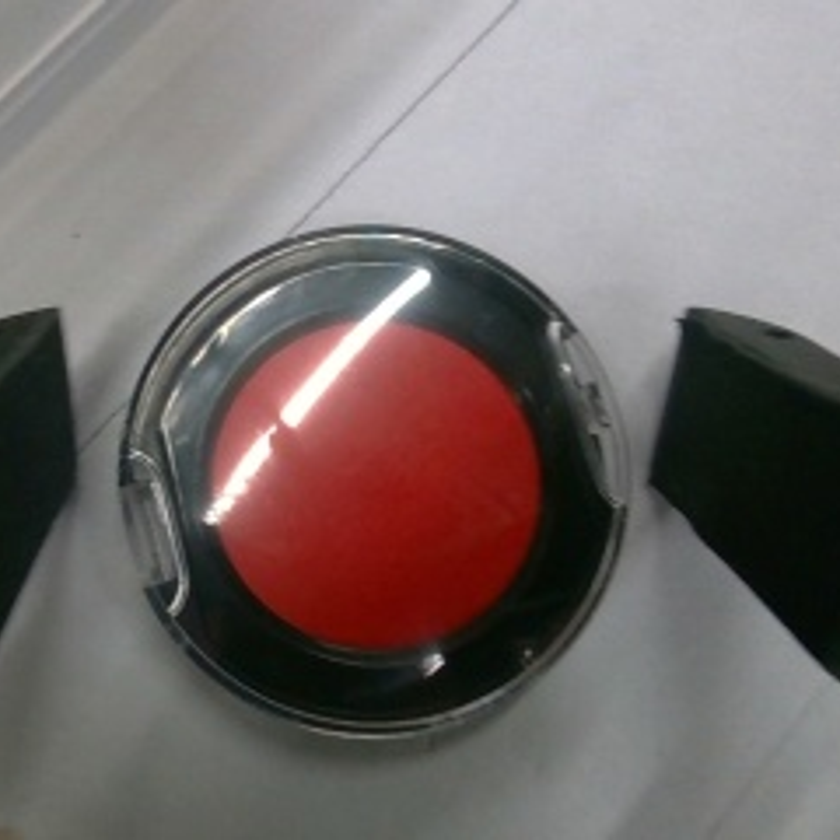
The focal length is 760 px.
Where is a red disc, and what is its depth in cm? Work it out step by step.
Pixel: (372, 512)
Edge pixels: (260, 370), (493, 603)
Size in pixels = sqrt((493 - 260)^2 + (603 - 370)^2) = 330 px
Real size ≈ 4.0 cm
Distance = focal length * real size / size in pixels = 760 * 4.0 / 330 = 9.2 cm
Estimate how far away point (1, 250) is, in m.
0.10
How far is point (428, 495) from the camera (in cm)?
9.4
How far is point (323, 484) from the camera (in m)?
0.09
